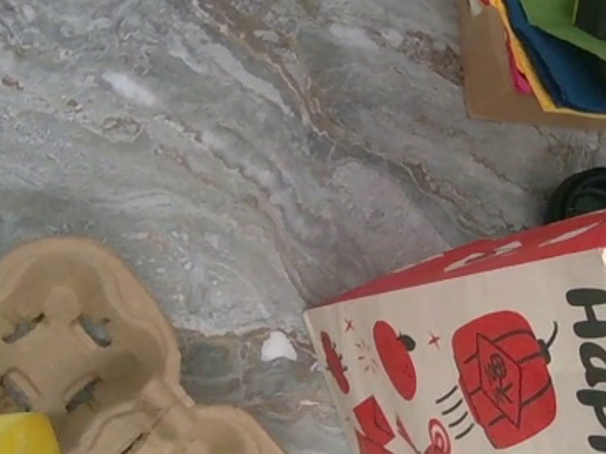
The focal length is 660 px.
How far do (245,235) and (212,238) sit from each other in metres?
0.020

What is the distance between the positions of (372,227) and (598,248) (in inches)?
10.46

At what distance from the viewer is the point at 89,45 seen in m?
0.401

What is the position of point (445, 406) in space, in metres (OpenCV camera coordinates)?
(0.059, 0.074, 0.266)

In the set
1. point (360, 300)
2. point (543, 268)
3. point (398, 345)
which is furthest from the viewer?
point (360, 300)

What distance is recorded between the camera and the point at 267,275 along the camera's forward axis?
0.405m

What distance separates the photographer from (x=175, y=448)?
335 millimetres

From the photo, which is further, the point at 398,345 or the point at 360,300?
the point at 360,300

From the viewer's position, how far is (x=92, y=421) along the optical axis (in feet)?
1.056

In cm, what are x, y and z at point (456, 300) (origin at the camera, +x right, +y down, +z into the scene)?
(5.8, 2.7, 24.1)

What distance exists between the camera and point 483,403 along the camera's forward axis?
23.8cm

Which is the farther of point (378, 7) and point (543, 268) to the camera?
point (378, 7)

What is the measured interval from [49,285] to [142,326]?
0.057 m

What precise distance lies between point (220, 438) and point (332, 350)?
0.076 metres

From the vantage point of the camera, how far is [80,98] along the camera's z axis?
39.4 centimetres

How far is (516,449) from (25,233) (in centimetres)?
27.8

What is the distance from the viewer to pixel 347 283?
1.376 ft

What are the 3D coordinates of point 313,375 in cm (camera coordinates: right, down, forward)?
(0.7, 9.0, 40.2)

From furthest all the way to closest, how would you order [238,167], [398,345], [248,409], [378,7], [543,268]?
[378,7]
[238,167]
[248,409]
[398,345]
[543,268]

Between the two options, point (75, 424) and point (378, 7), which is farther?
point (378, 7)

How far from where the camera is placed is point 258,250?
40.7cm

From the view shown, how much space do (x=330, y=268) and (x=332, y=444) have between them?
10.7 cm

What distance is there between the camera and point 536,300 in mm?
197
